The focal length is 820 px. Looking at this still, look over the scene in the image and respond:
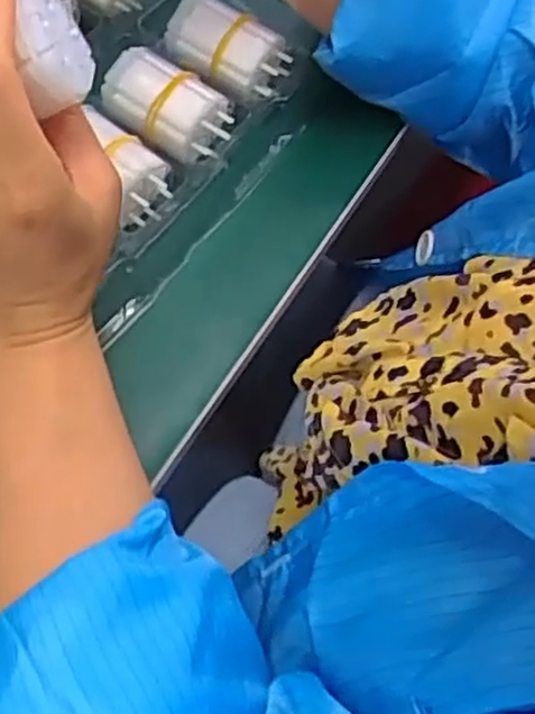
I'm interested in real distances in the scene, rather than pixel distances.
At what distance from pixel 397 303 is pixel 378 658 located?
17.7cm

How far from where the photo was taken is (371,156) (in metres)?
0.45

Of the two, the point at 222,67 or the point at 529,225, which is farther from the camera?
the point at 222,67

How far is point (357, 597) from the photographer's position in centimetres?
28.8

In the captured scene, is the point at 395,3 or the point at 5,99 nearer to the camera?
the point at 5,99

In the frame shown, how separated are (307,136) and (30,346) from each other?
214 mm

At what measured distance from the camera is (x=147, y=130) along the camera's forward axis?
1.297 ft

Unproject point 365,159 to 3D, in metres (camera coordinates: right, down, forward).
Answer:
(0.054, -0.109, 0.451)

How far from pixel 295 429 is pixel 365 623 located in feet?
1.00

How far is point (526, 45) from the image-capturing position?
15.47 inches

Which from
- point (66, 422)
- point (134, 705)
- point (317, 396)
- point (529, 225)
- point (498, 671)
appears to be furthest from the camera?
point (317, 396)

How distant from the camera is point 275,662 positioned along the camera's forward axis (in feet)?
1.11

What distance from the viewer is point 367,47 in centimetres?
38.2

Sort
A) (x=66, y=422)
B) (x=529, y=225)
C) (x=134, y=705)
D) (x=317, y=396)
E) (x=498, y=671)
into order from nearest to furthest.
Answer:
(x=498, y=671), (x=134, y=705), (x=66, y=422), (x=529, y=225), (x=317, y=396)

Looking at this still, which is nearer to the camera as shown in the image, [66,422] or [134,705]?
[134,705]

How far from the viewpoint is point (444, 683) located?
228 mm

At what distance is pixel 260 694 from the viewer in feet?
0.98

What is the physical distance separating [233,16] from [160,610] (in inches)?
11.67

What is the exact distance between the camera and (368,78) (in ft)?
1.32

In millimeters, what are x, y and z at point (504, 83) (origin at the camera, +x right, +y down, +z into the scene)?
(116, -134, 403)

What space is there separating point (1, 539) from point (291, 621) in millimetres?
124

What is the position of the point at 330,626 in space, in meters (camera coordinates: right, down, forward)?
(0.021, 0.092, 0.291)

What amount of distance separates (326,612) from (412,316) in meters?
0.14
